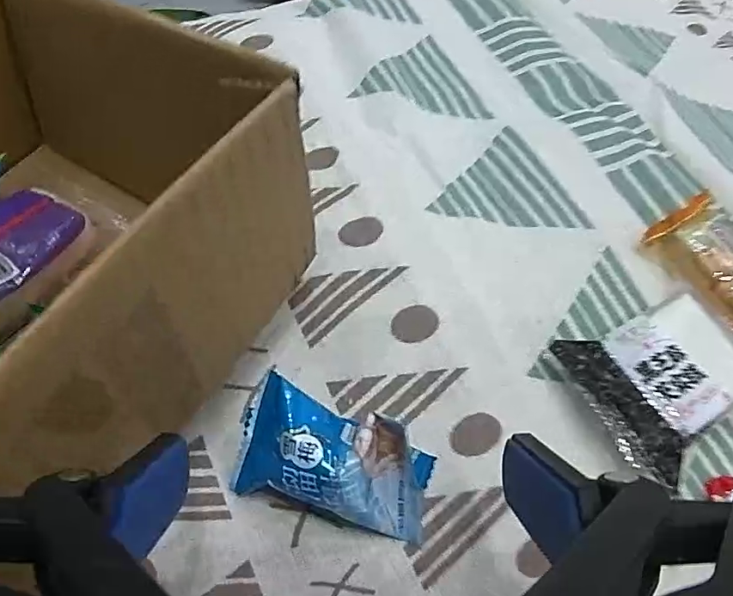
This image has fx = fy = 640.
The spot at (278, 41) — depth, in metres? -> 0.311 metres
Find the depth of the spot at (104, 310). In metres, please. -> 0.128 metres
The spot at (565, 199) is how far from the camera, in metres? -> 0.275 metres
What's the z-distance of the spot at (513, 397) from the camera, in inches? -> 8.4 inches
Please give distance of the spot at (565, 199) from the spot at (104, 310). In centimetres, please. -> 21.1 centimetres
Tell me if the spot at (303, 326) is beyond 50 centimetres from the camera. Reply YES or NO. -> NO
